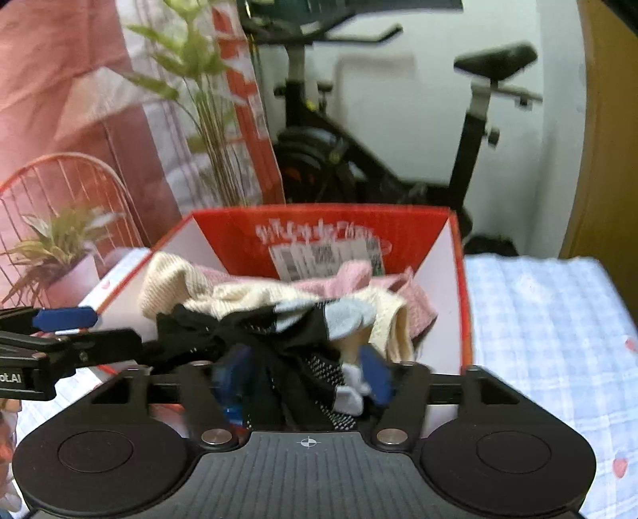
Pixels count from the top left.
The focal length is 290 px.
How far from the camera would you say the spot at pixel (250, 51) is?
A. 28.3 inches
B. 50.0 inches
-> A
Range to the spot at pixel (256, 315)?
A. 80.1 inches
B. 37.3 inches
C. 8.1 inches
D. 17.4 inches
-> C
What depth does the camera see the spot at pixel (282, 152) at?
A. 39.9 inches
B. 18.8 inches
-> A
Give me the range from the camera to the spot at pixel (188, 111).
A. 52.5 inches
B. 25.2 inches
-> B
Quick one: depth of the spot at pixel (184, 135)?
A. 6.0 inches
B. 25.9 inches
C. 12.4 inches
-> B
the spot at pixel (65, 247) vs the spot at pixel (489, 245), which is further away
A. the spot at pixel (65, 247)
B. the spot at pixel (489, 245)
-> B
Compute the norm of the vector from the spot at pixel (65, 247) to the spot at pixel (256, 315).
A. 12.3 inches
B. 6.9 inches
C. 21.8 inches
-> C
